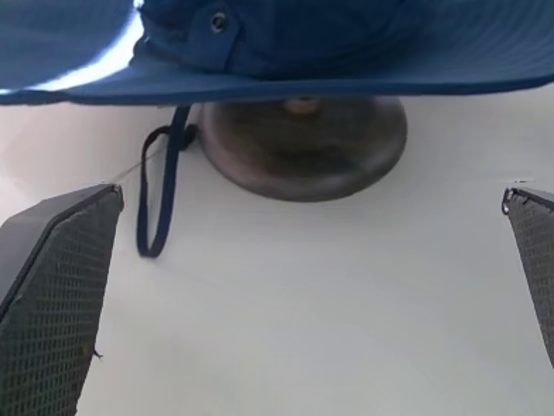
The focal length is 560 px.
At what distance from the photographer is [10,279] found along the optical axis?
6.6cm

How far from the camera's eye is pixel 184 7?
0.243 m

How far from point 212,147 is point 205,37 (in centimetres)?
12.3

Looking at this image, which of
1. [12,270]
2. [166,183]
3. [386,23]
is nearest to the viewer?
[12,270]

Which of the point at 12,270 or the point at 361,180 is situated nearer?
the point at 12,270

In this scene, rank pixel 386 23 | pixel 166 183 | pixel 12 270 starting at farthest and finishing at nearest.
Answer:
pixel 166 183, pixel 386 23, pixel 12 270

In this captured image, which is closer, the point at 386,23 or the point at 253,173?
the point at 386,23

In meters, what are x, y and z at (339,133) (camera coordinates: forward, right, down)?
(0.367, 0.041, -0.049)

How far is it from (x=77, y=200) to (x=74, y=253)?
0.038ft

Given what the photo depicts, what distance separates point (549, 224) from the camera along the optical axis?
0.091 meters

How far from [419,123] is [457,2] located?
13.2cm

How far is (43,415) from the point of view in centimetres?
7.1

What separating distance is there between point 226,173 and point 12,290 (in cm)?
29.1

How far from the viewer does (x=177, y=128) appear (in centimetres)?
36.5

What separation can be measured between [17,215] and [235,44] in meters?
0.176

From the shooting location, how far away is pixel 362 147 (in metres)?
0.362

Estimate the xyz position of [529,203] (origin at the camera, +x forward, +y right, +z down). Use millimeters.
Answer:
(98, 44, -1)

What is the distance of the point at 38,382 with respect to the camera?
0.069 metres

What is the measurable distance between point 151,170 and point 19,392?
300mm

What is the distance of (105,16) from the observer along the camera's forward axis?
30.5cm

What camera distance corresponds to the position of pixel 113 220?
0.100 m

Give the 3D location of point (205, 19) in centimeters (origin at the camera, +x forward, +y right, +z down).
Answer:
(24.2, -3.2, -8.4)
